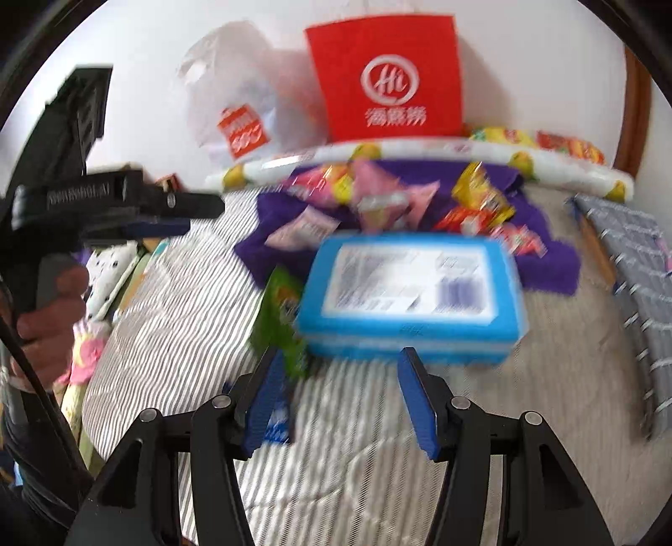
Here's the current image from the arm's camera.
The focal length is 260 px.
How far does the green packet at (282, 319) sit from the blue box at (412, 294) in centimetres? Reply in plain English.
My estimate is 9.5 centimetres.
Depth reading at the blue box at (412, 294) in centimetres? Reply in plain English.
16.8 centimetres or so.
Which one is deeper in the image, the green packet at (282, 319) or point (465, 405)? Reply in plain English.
It would be the green packet at (282, 319).
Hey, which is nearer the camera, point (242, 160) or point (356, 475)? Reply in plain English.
Point (356, 475) sits closer.
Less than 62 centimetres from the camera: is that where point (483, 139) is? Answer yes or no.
Yes.
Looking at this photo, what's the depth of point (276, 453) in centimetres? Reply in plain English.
16.7 centimetres or so.
